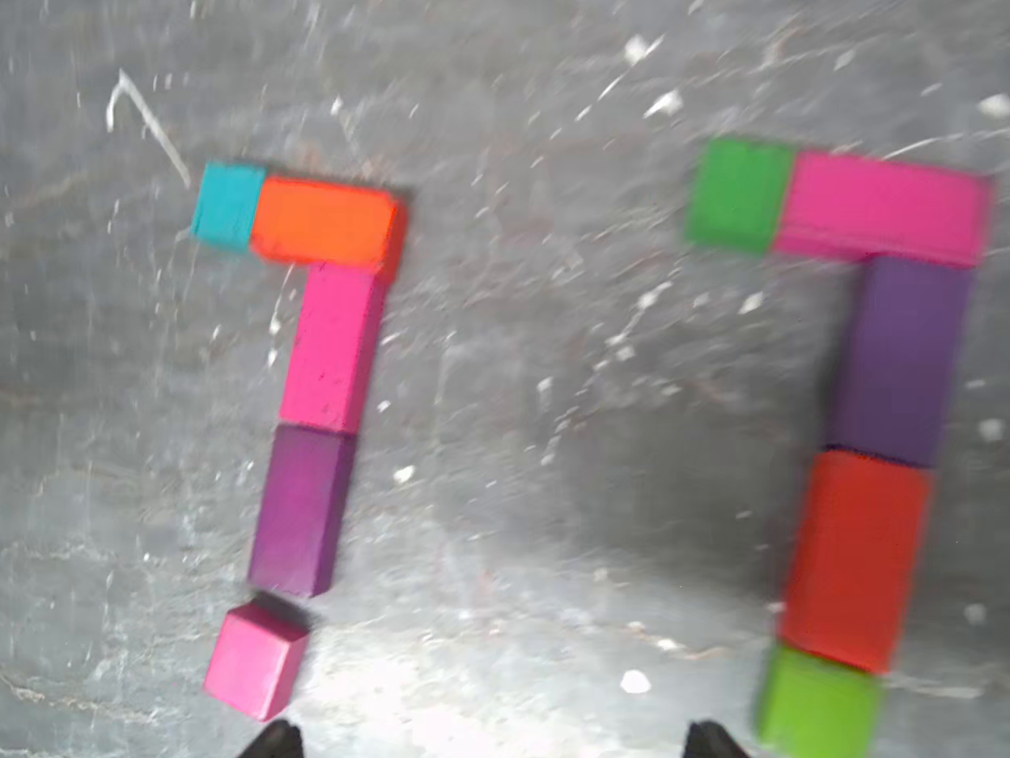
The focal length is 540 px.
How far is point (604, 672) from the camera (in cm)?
19.8
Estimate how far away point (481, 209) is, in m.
0.220
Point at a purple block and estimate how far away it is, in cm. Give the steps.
Location: (909, 320)
Opposite edges: (879, 457), (920, 261)
Size in pixels = √((920 - 879)² + (457 - 261)²) = 200 px
Physical size ≈ 6.0 cm
Depth = focal length · physical size / size in pixels = 540 · 6.0 / 200 = 16.2 cm
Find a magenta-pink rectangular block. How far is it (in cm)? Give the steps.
Location: (860, 208)
Opposite edges: (878, 254), (891, 161)
Size in pixels = √((891 - 878)² + (254 - 161)²) = 94 px
Physical size ≈ 2.9 cm
Depth = focal length · physical size / size in pixels = 540 · 2.9 / 94 = 16.7 cm
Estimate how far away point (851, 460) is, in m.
0.174
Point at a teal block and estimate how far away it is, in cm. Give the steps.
Location: (234, 181)
Opposite edges: (217, 246), (238, 164)
Size in pixels = √((238 - 217)² + (246 - 164)²) = 85 px
Physical size ≈ 3.3 cm
Depth = focal length · physical size / size in pixels = 540 · 3.3 / 85 = 21.0 cm
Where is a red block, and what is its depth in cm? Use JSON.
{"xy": [860, 532], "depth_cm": 17.2}
